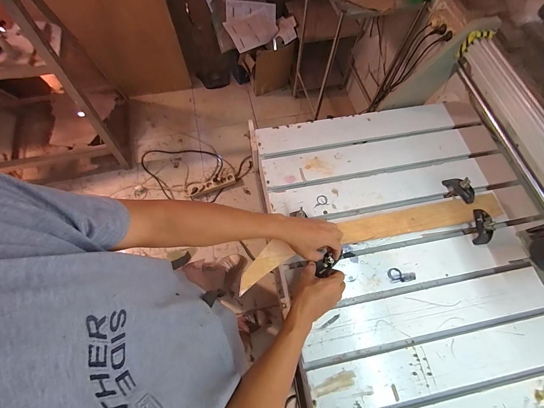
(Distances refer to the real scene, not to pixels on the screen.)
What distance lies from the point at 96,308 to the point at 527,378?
0.786m

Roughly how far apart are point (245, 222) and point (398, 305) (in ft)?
1.337

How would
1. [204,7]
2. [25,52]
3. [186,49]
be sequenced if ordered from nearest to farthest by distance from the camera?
[25,52] → [204,7] → [186,49]

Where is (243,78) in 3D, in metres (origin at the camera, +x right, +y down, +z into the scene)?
(-0.194, -0.861, 1.755)

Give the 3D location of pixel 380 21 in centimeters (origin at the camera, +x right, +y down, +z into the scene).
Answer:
(55.2, -92.3, 128.9)

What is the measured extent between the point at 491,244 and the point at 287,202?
1.700 feet

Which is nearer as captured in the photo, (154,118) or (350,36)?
(350,36)

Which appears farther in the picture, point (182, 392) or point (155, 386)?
point (182, 392)

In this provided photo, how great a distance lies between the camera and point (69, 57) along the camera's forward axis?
4.171 ft

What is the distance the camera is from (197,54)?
1676 mm

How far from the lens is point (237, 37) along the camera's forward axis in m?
1.422

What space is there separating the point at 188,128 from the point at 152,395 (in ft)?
5.470

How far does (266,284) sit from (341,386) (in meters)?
0.830

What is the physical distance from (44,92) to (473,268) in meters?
2.244

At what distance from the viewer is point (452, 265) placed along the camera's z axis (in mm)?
616

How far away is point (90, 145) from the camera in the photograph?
1.443m

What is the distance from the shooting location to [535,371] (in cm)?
52.6

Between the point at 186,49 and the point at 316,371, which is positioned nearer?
the point at 316,371

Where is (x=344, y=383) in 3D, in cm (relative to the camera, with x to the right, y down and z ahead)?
(14.6, 36.3, 51.7)

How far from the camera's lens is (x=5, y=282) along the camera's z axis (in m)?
0.175

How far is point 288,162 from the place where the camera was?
712mm

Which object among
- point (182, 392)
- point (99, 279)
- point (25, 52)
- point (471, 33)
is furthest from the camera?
point (25, 52)

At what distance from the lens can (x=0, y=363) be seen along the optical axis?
5.70 inches
